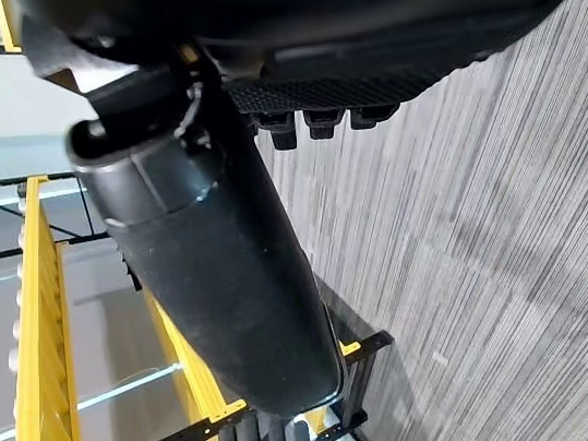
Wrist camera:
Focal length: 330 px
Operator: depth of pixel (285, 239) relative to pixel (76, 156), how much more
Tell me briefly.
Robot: Around 22 millimetres, I think.
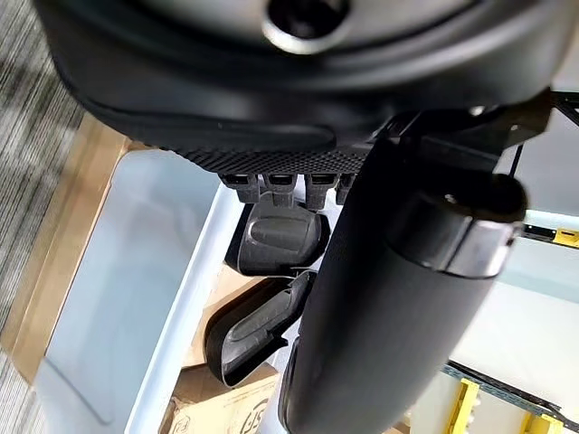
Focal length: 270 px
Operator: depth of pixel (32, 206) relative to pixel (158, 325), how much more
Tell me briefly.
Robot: Around 185 millimetres, I think.
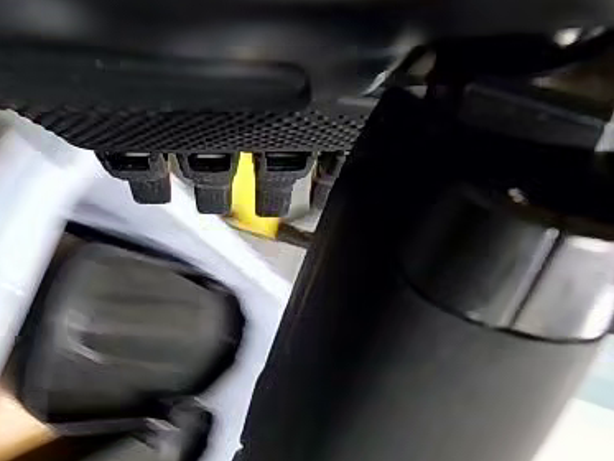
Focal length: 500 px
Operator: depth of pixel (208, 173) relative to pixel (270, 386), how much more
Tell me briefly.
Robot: Around 55 millimetres, I think.
